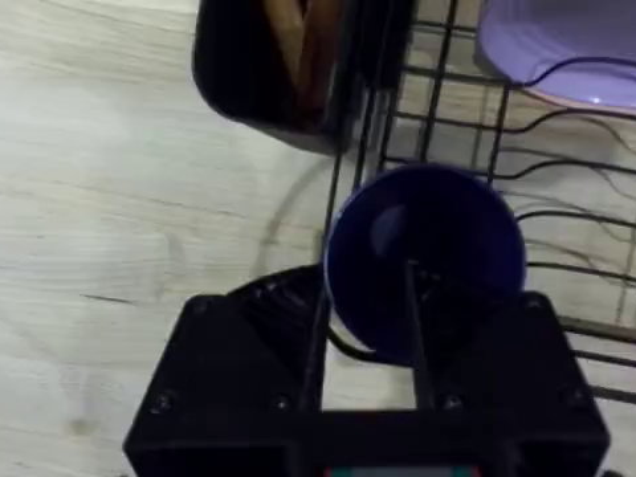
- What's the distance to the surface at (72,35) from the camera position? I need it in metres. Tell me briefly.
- Seen from the camera, the surface at (72,35) lies at a depth of 0.318m.
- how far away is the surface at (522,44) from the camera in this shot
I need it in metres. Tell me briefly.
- The surface at (522,44) appears at a camera distance of 0.248m.
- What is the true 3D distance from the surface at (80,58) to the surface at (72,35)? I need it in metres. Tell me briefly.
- As the crow flies, the surface at (80,58) to the surface at (72,35) is 0.016m.
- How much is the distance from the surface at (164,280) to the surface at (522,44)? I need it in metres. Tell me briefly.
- A straight line from the surface at (164,280) to the surface at (522,44) would be 0.254m long.
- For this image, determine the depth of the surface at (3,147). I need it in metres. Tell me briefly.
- The surface at (3,147) is at a depth of 0.326m.
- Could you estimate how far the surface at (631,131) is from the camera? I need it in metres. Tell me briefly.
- In camera coordinates, the surface at (631,131) has a depth of 0.284m.
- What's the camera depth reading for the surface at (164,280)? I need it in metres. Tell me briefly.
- The surface at (164,280) lies at roughly 0.320m from the camera.
